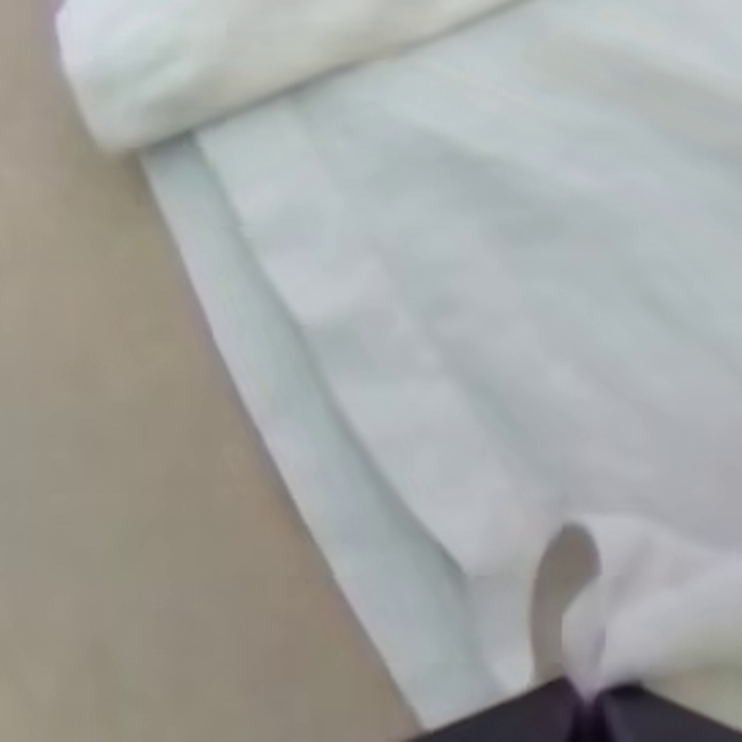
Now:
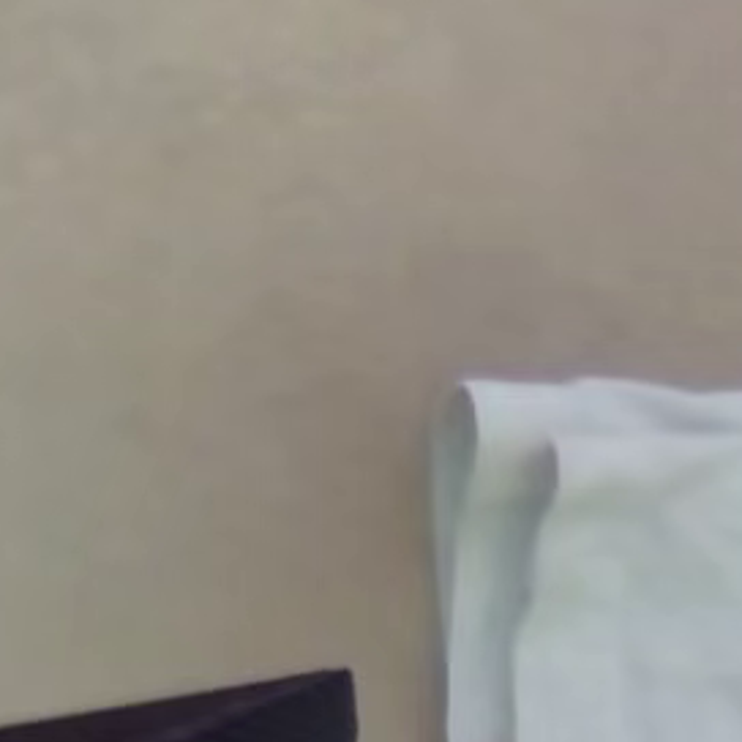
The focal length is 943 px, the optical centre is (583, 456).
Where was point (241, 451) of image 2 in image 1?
out of view
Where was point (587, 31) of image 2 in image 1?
out of view
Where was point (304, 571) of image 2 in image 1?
out of view
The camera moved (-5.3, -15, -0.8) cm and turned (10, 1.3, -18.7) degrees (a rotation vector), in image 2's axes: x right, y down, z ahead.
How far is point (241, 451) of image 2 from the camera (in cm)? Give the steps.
In image 1: out of view, so can't triangulate
Depth ≈ 18.3 cm
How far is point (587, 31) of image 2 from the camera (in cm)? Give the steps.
In image 1: out of view, so can't triangulate
Depth ≈ 21.0 cm
